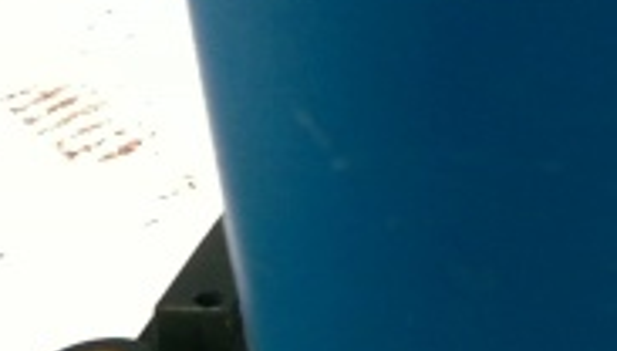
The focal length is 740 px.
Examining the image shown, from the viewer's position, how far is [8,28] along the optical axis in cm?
35.7

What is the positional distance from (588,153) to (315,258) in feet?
0.064

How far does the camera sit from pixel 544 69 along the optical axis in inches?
1.45

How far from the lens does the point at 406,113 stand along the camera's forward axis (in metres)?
0.041

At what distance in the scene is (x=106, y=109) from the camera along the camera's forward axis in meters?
0.289

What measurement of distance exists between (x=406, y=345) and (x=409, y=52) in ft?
0.069

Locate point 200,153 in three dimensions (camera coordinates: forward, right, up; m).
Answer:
(0.259, -0.035, 0.007)

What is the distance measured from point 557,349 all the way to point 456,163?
0.015m

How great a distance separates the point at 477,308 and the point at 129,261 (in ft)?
0.596

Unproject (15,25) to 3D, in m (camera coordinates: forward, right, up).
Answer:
(0.359, -0.131, 0.068)

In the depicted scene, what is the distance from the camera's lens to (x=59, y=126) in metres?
0.282

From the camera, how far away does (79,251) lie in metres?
0.222

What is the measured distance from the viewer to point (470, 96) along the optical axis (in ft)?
0.128

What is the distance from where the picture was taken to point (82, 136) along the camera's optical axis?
0.275m

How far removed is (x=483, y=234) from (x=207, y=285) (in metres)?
0.050

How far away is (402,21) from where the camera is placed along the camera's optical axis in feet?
0.125

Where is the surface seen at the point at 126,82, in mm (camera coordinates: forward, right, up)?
(306, -70, 37)

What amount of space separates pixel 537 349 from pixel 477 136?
0.016 m
